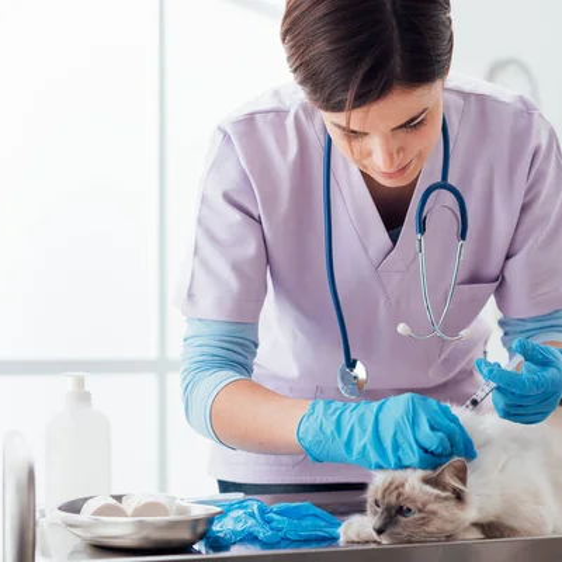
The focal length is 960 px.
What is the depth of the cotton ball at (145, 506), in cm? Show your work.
Edge pixels: (122, 505), (168, 505)
Real span ≈ 4.8 cm
Apparent span = 168 − 122 = 46 px
Distance from the camera = focal length × real span ÷ apparent span = 960 × 4.8 ÷ 46 = 100.2 cm
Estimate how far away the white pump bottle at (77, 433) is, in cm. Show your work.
Edge pixels: (77, 373), (77, 497)
Real span ≈ 18.4 cm
Apparent span = 497 − 373 = 124 px
Distance from the camera = focal length × real span ÷ apparent span = 960 × 18.4 ÷ 124 = 142.5 cm
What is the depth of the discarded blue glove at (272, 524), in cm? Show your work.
Edge pixels: (209, 527), (341, 522)
Real span ≈ 15.0 cm
Apparent span = √((341 − 209)² + (527 − 522)²) = 132 px
Distance from the camera = focal length × real span ÷ apparent span = 960 × 15.0 ÷ 132 = 109.1 cm
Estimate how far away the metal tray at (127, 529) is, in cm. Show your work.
Edge pixels: (54, 513), (213, 520)
Real span ≈ 15.7 cm
Apparent span = √((213 − 54)² + (520 − 513)²) = 159 px
Distance from the camera = focal length × real span ÷ apparent span = 960 × 15.7 ÷ 159 = 94.8 cm
